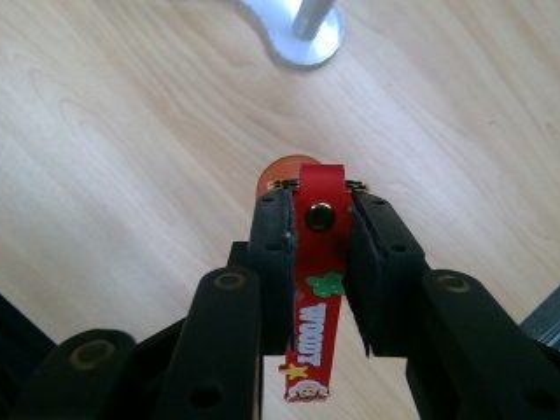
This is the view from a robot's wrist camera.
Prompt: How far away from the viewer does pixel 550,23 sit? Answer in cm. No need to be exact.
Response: 31 cm

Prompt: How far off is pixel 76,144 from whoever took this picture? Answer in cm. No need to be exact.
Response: 29 cm

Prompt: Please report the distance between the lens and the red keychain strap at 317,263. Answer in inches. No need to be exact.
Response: 4 in

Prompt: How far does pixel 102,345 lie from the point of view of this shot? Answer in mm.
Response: 61 mm

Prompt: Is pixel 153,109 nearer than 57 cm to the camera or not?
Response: yes

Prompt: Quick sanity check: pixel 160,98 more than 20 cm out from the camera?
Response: yes

